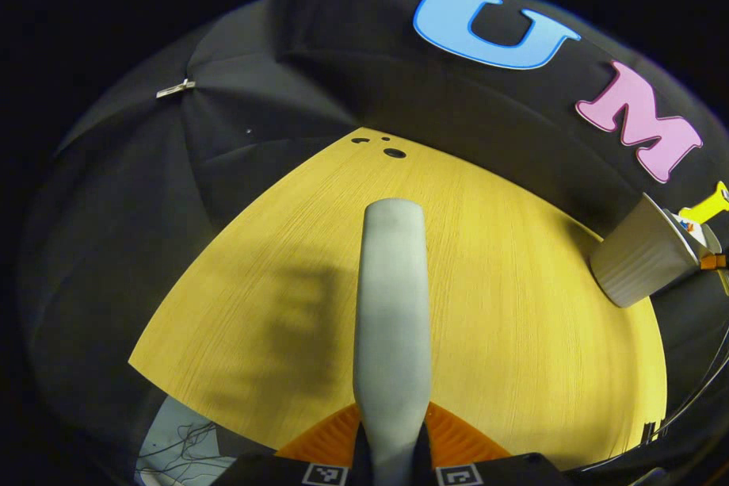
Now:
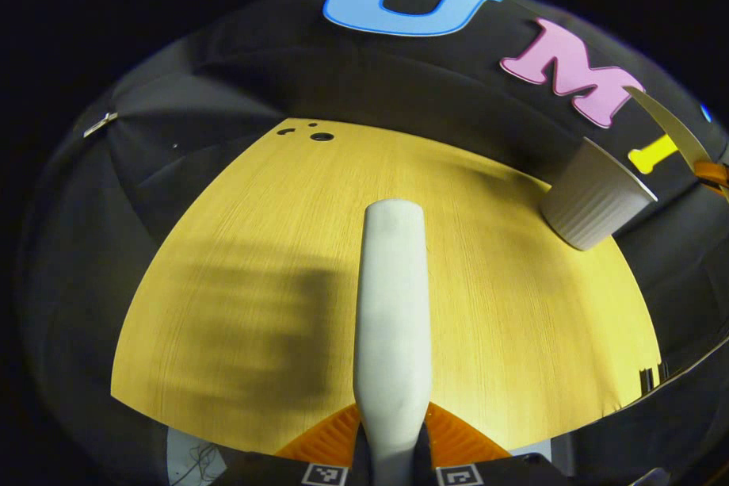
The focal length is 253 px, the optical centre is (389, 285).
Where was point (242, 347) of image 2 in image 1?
[295, 346]
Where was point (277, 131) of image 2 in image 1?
[352, 138]
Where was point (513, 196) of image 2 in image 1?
[567, 244]
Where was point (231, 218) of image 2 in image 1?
[302, 216]
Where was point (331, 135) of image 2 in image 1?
[403, 153]
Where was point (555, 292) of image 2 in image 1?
[589, 341]
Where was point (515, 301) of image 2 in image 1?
[554, 345]
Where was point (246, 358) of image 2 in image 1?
[296, 358]
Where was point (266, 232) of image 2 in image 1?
[337, 238]
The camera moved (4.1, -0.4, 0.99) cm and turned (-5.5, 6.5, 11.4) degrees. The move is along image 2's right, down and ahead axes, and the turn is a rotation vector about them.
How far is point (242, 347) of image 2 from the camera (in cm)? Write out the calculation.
Same point in image 1: (295, 346)
Lens distortion: too large to triangulate
Estimated depth ~ 21.7 cm
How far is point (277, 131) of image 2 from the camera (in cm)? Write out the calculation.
Same point in image 1: (352, 138)
Lens distortion: too large to triangulate
Estimated depth ~ 48.6 cm
